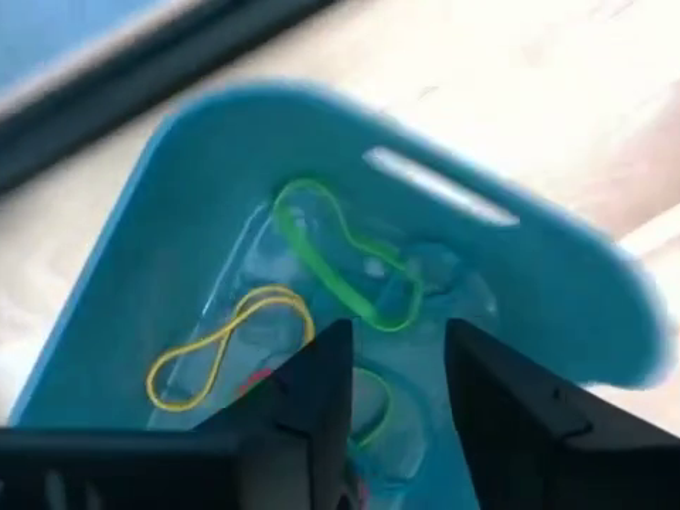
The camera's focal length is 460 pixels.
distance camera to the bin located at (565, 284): 0.139 m
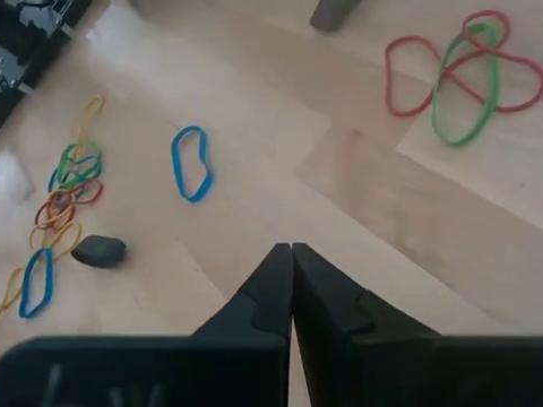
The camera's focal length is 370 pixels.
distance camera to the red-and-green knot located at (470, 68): 0.218 m
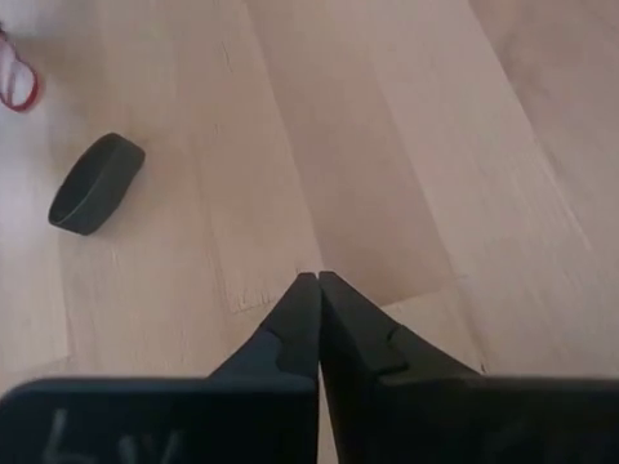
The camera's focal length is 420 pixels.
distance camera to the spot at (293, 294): 0.093 m
